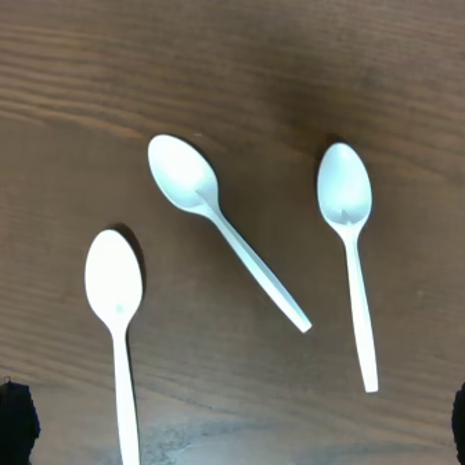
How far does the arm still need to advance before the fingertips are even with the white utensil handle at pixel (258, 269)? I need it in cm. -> 20.2 cm
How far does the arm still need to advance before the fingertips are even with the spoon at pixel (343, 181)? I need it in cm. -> 23.1 cm
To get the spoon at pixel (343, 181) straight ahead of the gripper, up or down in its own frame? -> down
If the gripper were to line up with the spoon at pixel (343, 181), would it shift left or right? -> right
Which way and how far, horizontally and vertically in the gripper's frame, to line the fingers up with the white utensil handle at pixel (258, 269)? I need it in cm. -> right: 1.3 cm; down: 7.6 cm
